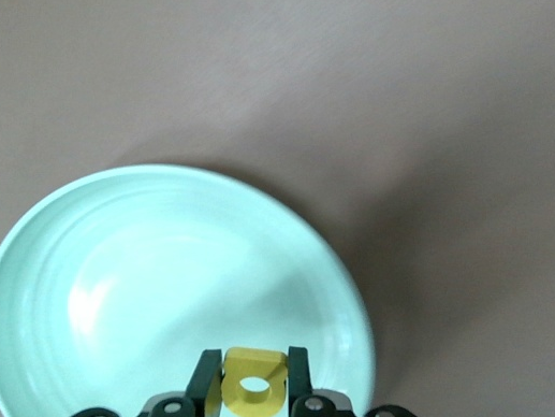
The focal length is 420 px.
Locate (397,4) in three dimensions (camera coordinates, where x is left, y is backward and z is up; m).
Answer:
(-0.054, -0.186, 0.091)

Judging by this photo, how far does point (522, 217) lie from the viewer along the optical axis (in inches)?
7.87

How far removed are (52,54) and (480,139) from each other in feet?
0.688

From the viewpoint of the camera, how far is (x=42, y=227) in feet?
0.666

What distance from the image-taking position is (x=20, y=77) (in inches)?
8.14

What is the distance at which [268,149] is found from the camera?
20.3 cm

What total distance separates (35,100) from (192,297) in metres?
0.126

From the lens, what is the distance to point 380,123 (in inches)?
7.74

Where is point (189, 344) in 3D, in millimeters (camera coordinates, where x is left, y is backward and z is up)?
(47, -220, -72)

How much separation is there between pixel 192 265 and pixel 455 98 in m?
0.150

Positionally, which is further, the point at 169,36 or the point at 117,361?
the point at 117,361

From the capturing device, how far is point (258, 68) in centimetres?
19.6

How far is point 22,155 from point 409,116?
0.643 ft

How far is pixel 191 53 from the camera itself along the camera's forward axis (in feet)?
0.647

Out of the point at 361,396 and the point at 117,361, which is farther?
the point at 117,361

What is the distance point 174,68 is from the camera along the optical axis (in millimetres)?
199

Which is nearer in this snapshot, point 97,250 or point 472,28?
point 472,28

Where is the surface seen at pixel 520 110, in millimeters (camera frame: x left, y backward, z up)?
(-112, -190, 45)

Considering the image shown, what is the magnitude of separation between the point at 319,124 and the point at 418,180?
5.5 cm

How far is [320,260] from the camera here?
7.54 inches

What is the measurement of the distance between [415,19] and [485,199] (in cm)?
9.0
